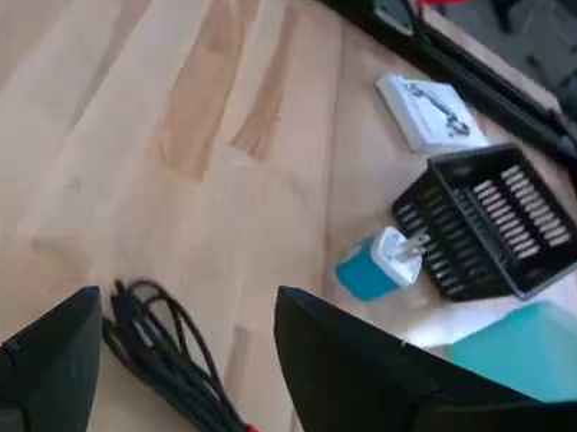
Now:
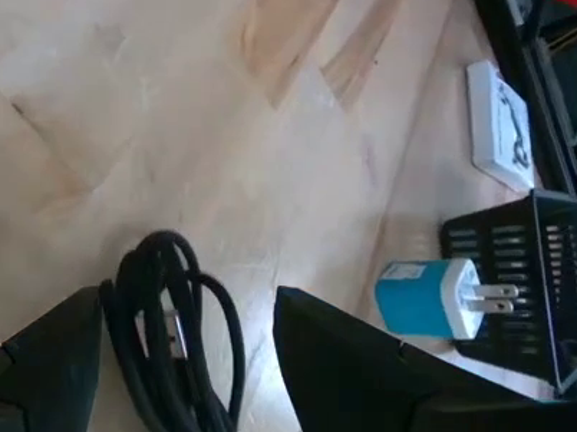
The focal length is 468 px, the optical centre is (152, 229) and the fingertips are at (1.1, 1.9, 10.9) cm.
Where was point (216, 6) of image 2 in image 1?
[136, 140]
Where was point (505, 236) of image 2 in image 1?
[429, 200]
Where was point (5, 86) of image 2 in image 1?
[26, 232]
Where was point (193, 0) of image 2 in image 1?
[120, 144]
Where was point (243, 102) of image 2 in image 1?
[174, 189]
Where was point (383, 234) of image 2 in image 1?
[329, 232]
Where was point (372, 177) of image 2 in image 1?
[303, 196]
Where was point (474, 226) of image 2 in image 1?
[410, 200]
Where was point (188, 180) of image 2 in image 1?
[149, 246]
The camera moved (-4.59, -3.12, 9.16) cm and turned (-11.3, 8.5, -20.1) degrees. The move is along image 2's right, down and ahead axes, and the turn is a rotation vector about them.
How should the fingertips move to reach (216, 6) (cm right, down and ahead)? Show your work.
Same point in image 1: (136, 140)
Lens distortion: small
Without the rotation = (136, 140) rotated by (11.3, -8.5, 20.1) degrees = (115, 27)
Parallax in x = 115 − 216 = -101 px
Pixels from centre = 115 − 152 = -37 px
Depth = (focal length × move right − pixels from centre × move ahead) / parallax = (468 × (-4.59) − (-37) × 9.16) / (-101) = (-2148.12 − (-338.92)) / (-101) = -1809.2 / (-101) = 17.9 cm
Right of the camera = (x − centre x) × depth / focal length = (216 − 152) × 17.9 / 468 = 2.4 cm
Down from the camera = (y − centre y) × depth / focal length = (6 − 229) × 17.9 / 468 = -8.5 cm
Offset = (right, down, depth) − fingertips = (2.4, -8.5, 17.9) − (1.1, 1.9, 10.9) = (1.3, -10.4, 7.0) cm
Between the fingers? no
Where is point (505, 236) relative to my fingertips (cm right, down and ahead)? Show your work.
Same point in image 1: (429, 200)
Lens distortion: small
Without the rotation = (429, 200) rotated by (11.3, -8.5, 20.1) degrees = (355, 193)
Parallax in x = 355 − 505 = -150 px
Pixels from centre = 355 − 152 = 203 px
Depth = (focal length × move right − pixels from centre × move ahead) / parallax = (468 × (-4.59) − 203 × 9.16) / (-150) = (-2148.12 − 1859.48) / (-150) = -4007.6 / (-150) = 26.7 cm
Right of the camera ≈ 20.4 cm
Down from the camera ≈ 0.4 cm
Offset = (right, down, depth) − fingertips = (20.4, 0.4, 26.7) − (1.1, 1.9, 10.9) = (19.3, -1.5, 15.8) cm
Between the fingers? no
